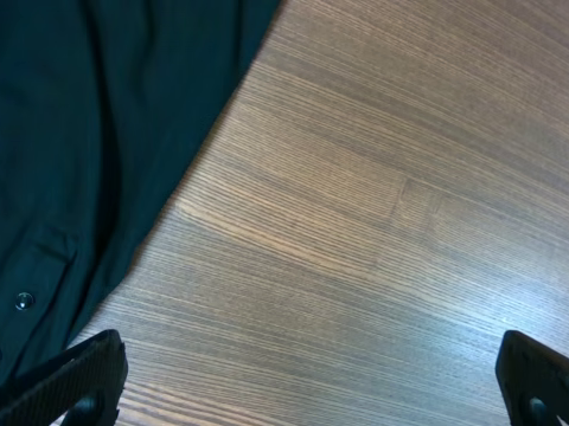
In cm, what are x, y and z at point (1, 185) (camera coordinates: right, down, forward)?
(-18.0, -1.8, 26.0)

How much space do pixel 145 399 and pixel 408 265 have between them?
0.227m

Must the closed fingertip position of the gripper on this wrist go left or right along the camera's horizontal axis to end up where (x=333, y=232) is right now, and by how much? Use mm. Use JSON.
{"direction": "right", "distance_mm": 33}

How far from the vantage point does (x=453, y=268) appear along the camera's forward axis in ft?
1.075

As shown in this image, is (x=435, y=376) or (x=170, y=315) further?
(x=435, y=376)

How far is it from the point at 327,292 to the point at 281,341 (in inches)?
2.05

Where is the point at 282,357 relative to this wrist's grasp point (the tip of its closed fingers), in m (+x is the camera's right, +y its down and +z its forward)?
(-0.008, 0.079, 0.206)

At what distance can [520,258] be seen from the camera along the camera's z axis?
0.340 m

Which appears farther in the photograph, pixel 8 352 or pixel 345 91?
pixel 345 91

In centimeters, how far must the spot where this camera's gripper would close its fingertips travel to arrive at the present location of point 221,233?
20.7

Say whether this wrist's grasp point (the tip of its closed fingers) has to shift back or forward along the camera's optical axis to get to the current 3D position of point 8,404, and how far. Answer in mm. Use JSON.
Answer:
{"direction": "back", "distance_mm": 31}

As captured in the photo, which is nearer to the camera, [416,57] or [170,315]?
[170,315]

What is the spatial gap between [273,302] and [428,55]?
249mm

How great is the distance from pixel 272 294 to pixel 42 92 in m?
0.209

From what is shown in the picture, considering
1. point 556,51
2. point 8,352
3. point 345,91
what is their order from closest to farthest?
point 8,352
point 345,91
point 556,51

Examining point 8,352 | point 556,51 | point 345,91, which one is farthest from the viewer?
point 556,51

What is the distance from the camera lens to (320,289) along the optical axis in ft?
1.006

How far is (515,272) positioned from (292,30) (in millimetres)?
291

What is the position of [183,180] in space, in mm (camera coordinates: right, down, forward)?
(-74, -24, 290)

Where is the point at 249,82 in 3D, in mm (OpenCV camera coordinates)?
(-26, -101, 300)

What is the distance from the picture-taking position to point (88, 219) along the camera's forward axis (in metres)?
0.267

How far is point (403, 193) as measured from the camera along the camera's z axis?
32.1 centimetres

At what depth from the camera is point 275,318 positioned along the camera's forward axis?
0.300 meters

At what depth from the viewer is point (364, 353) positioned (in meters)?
0.312

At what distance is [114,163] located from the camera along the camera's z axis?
0.899 ft

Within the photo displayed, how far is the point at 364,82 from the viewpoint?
316 millimetres

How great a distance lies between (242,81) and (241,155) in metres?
0.057
